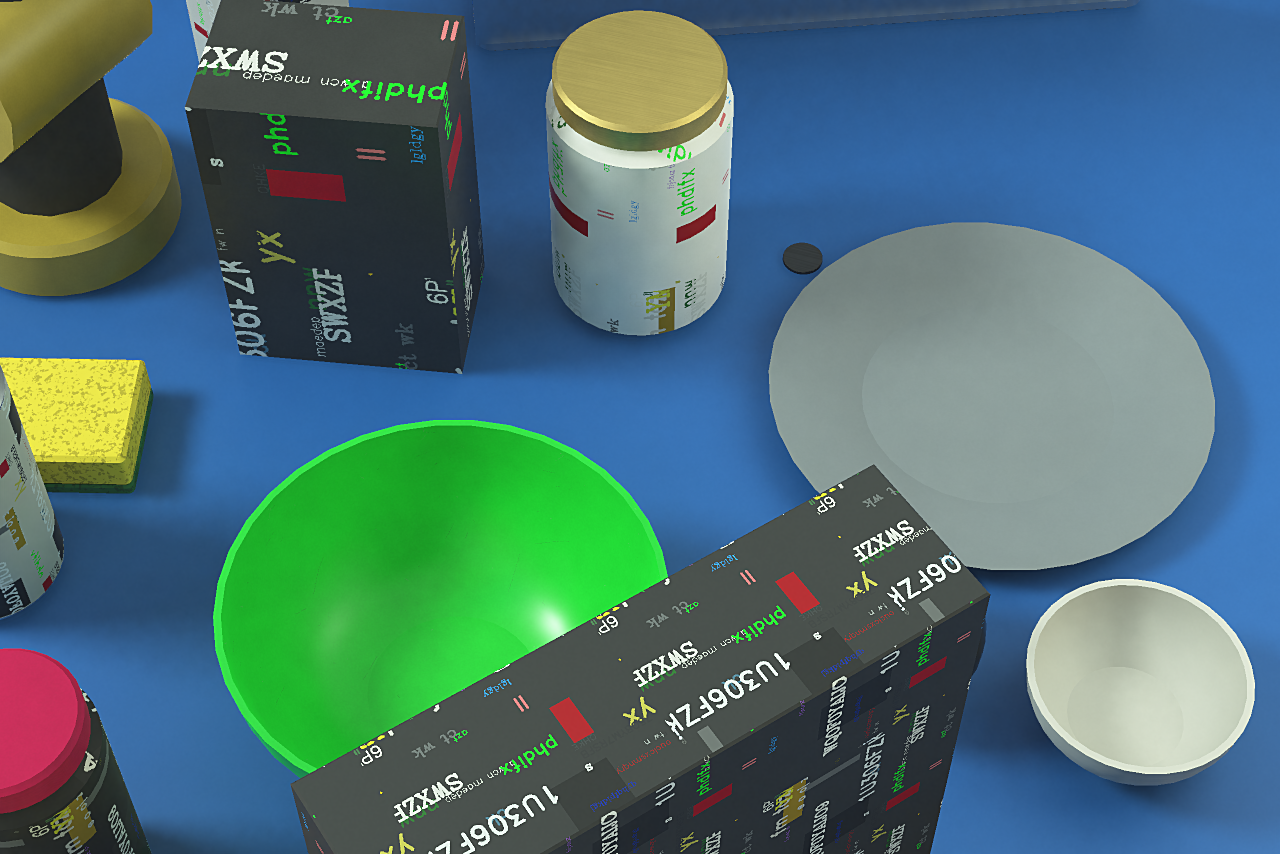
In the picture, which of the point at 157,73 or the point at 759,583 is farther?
the point at 157,73

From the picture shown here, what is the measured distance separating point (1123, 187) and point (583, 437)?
309 mm

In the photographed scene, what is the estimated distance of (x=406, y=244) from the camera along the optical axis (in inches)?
37.65

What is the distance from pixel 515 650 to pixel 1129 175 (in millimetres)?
409

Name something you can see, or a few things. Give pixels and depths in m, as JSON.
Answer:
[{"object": "plate", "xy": [996, 390], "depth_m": 1.014}, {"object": "box", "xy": [341, 181], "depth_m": 0.929}]

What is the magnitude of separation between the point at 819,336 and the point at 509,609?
0.663 feet

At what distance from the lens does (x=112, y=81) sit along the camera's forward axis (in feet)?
3.750

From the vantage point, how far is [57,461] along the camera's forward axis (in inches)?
37.94

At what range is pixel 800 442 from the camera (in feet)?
3.224

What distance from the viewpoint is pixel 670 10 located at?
1.131 metres

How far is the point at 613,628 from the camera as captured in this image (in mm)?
615

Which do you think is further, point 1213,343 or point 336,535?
point 1213,343

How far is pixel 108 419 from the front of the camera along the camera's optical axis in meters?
0.975

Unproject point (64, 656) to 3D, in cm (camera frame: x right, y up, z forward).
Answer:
(-24.3, -9.7, 93.1)

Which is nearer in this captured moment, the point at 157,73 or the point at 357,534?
the point at 357,534

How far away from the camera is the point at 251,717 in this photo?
0.831m

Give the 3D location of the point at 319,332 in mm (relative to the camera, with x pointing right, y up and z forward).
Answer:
(-147, 43, 1011)

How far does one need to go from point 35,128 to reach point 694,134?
0.954 feet
